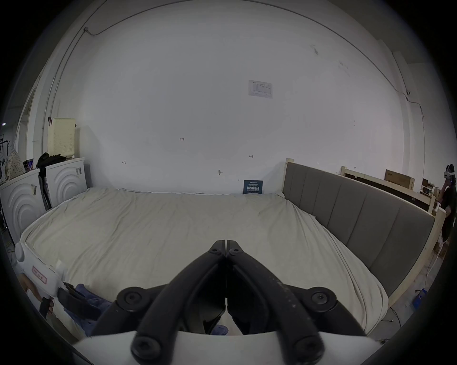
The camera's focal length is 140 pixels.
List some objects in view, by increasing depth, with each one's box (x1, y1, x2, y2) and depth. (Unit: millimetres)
1. white paper notice: [249, 80, 272, 98], 1009 mm
2. dark blue sign: [243, 180, 263, 194], 1231 mm

